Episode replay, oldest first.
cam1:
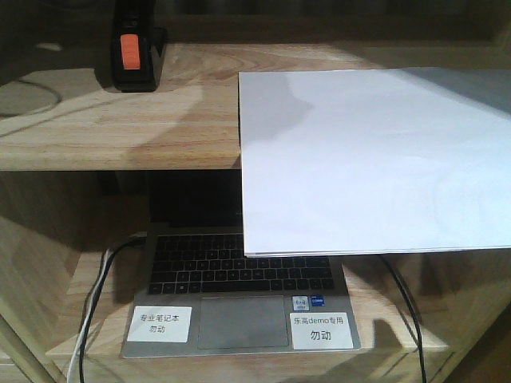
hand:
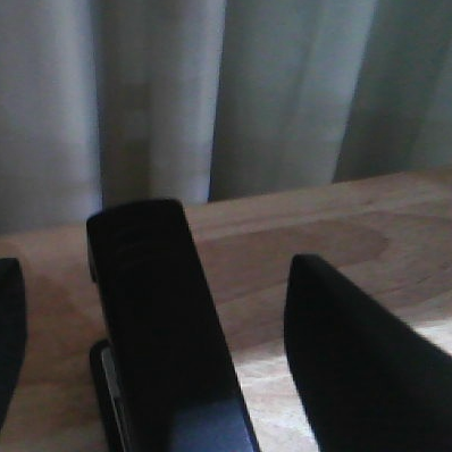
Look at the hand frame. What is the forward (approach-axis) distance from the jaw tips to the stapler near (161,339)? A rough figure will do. 4 cm
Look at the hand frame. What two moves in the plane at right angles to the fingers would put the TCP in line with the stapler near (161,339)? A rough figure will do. 0 cm right; 5 cm down
